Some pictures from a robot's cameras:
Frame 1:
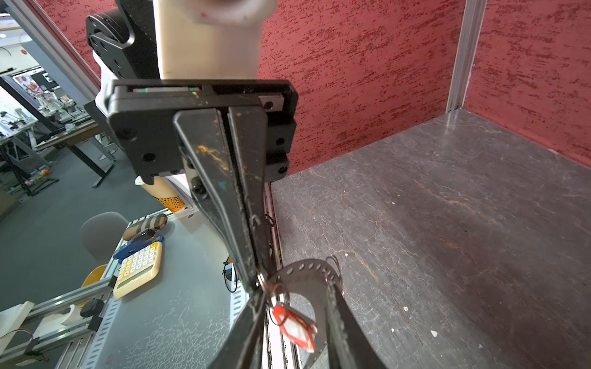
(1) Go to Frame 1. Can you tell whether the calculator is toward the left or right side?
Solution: left
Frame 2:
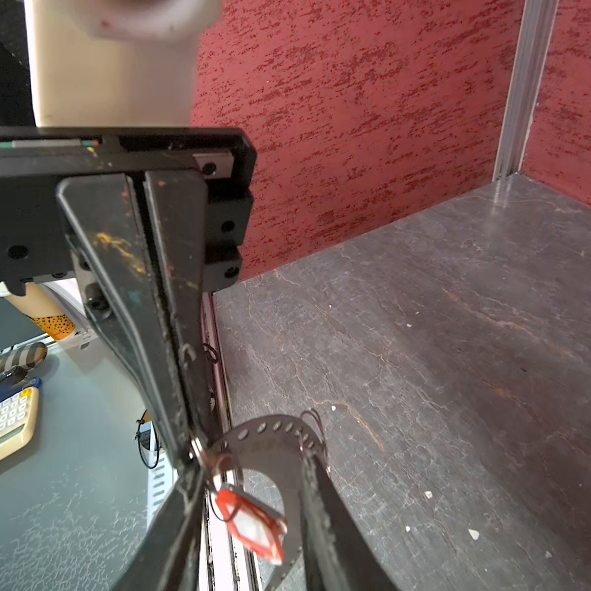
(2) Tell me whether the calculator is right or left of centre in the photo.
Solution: left
